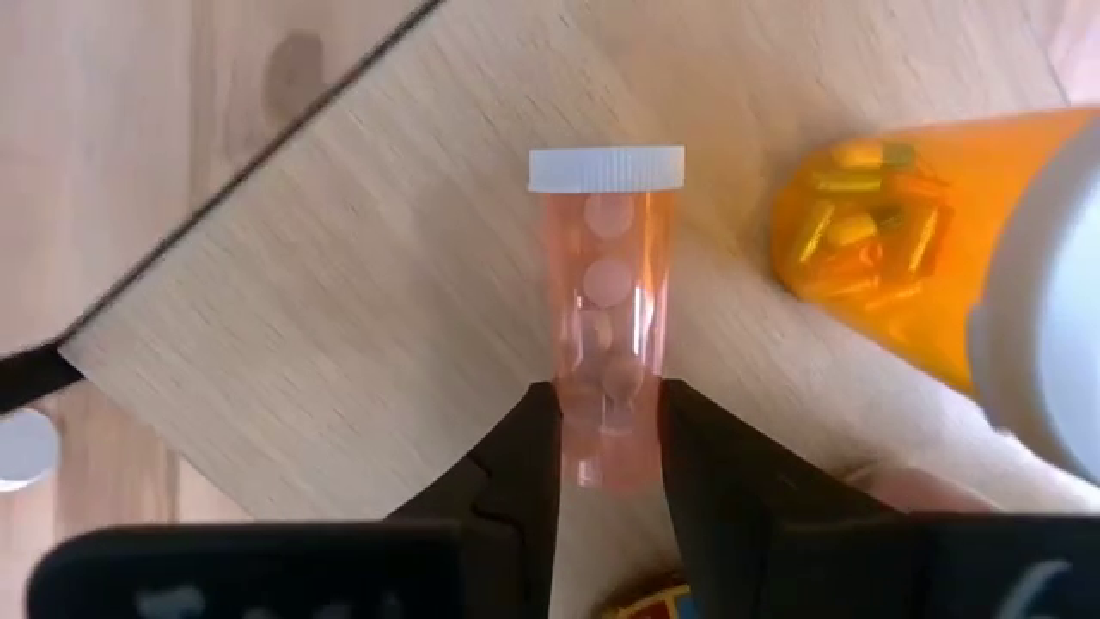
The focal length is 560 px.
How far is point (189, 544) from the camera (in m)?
0.035
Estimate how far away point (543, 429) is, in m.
0.084
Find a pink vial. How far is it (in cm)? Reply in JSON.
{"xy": [609, 306], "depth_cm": 10.7}
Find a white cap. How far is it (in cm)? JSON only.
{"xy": [616, 169], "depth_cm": 9.6}
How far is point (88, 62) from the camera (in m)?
0.158
